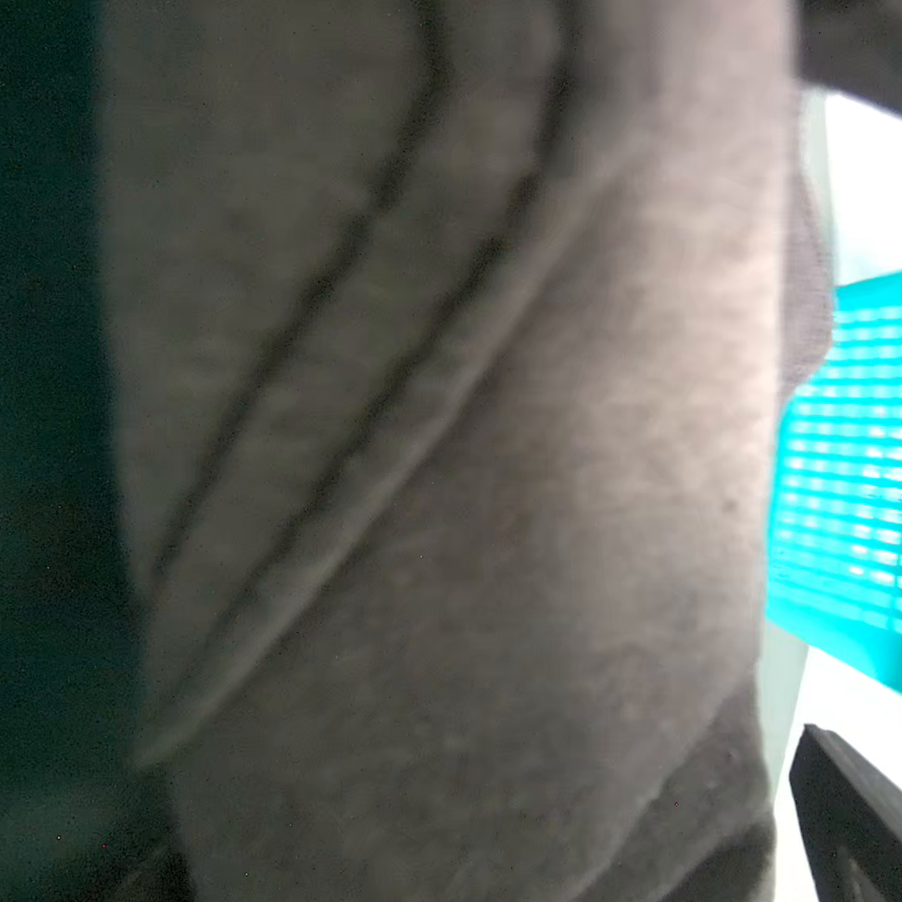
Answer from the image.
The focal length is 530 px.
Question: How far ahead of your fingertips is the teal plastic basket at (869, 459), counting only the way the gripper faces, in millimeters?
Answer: 224mm

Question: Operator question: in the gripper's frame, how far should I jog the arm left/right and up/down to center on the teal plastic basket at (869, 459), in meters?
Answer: 0.204m to the right / 0.049m down

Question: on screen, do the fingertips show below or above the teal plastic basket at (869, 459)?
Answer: below

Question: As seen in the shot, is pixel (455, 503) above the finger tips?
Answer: yes

